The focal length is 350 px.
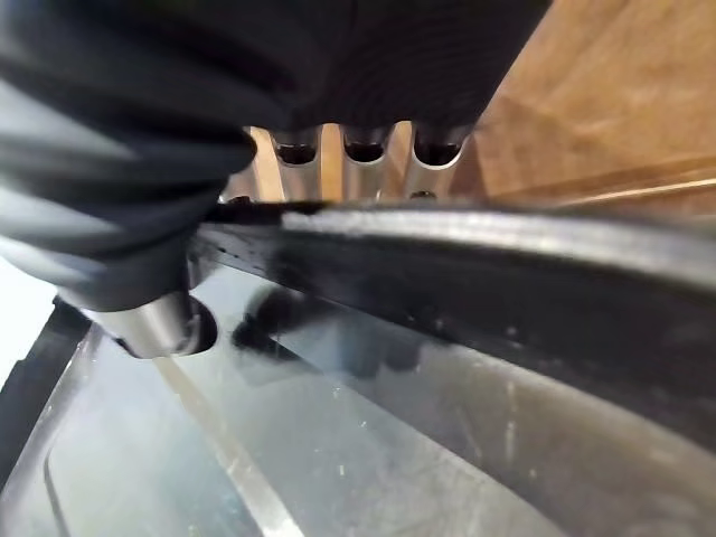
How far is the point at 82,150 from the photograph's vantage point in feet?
0.15

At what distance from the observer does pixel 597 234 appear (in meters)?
0.04

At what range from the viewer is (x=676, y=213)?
108mm

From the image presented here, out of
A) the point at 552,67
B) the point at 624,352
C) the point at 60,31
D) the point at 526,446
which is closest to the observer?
the point at 60,31

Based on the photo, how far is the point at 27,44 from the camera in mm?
36

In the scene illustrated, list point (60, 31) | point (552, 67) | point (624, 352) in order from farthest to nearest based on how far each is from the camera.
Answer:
point (552, 67) > point (624, 352) > point (60, 31)

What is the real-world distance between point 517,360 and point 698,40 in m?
0.13

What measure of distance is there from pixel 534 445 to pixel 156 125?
0.10 metres

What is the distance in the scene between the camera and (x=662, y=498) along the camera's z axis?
72 mm

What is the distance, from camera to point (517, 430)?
87mm

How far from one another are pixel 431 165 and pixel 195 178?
74 millimetres

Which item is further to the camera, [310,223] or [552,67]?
[552,67]

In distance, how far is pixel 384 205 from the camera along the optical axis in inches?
2.46

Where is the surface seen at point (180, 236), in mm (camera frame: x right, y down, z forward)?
(-33, -10, 72)

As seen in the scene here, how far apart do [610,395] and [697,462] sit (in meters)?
0.02

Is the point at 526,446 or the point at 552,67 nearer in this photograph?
the point at 526,446

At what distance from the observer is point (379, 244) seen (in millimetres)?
64

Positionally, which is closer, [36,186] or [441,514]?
[36,186]

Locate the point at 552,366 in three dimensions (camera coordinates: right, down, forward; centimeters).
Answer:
(4.8, 1.8, 8.0)

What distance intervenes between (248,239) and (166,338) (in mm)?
33

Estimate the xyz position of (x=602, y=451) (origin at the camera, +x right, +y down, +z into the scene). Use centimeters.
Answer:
(5.9, 3.7, 7.9)

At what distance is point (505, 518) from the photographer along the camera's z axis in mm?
82
